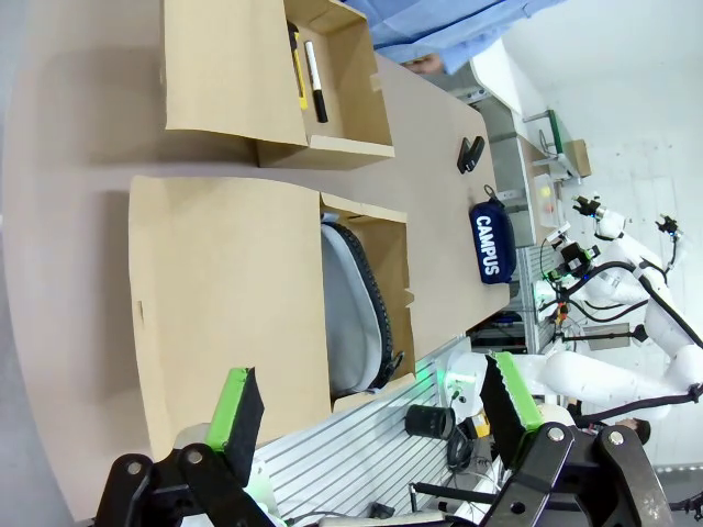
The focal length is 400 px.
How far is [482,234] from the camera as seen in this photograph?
97.0 centimetres

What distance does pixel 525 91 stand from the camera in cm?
198.5

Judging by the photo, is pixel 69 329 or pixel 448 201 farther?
pixel 448 201

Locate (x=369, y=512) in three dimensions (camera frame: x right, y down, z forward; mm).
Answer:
(41, 549, 785)

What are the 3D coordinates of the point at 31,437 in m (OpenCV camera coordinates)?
(-0.278, 0.146, 0.242)

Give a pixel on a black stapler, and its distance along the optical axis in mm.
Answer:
[471,153], 959 mm

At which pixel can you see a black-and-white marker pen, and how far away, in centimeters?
(314, 82), 54.8 centimeters

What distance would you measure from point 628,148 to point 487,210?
7.593 ft

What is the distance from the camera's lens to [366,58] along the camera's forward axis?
55.3 centimetres

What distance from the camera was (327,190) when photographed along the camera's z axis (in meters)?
0.567

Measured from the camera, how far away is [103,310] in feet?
1.037

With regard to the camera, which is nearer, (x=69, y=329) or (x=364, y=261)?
(x=69, y=329)

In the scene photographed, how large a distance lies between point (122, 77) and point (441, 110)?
2.489 feet

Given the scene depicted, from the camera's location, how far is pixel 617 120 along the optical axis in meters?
2.346

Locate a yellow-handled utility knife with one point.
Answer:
(296, 66)

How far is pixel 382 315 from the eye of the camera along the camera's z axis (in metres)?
0.458

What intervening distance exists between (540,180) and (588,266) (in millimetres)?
1306

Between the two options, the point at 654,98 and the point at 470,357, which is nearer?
the point at 470,357

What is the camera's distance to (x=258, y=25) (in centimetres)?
35.6

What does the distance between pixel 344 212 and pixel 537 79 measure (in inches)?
108.97
